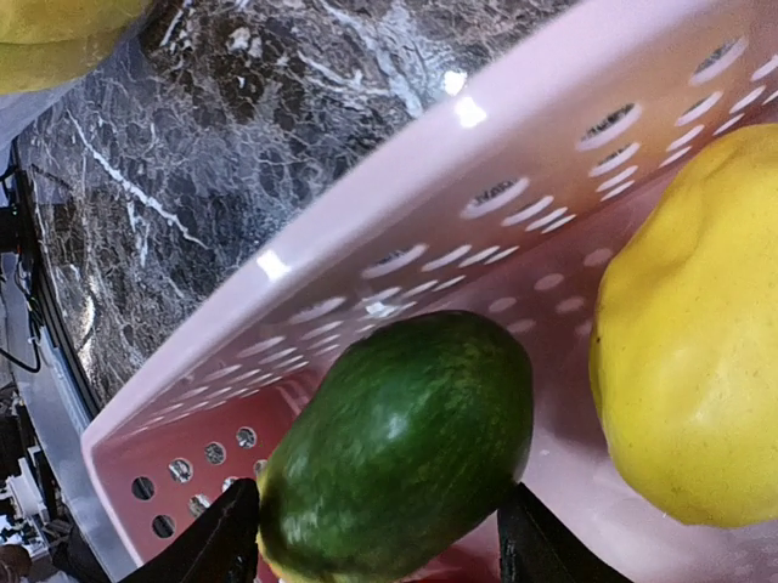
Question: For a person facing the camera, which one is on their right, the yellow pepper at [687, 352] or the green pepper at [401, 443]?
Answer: The green pepper

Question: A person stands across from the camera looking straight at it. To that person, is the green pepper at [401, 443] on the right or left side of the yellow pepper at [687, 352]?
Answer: Right

